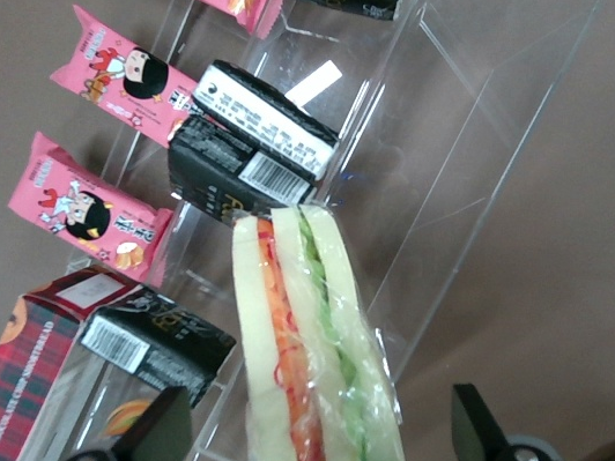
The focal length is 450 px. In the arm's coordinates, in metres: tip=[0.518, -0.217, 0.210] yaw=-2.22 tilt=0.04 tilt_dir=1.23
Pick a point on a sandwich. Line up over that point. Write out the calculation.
Sandwich: pixel (323, 431)
Spot straight below the gripper: (325, 386)
Offset right in the picture ≈ -0.001 m
Offset up in the picture ≈ -0.011 m
Picture right, in the arm's axes = (cos(yaw), sin(yaw)) = (cos(-2.22), sin(-2.22)) = (-0.605, -0.797)
Picture up, in the arm's axes = (-sin(yaw), cos(yaw)) = (0.797, -0.605)
Move = offset right × picture right + offset up × picture up = -0.001 × (-0.605, -0.797) + (-0.011) × (0.797, -0.605) = (-0.008, 0.007) m
Goal = tip + move = (0.518, -0.217) + (-0.008, 0.007) = (0.510, -0.210) m
Distance to move = √((-0.008)² + 0.007²) = 0.011 m
Already lined up (within 0.02 m)? 0.011 < 0.02, so yes
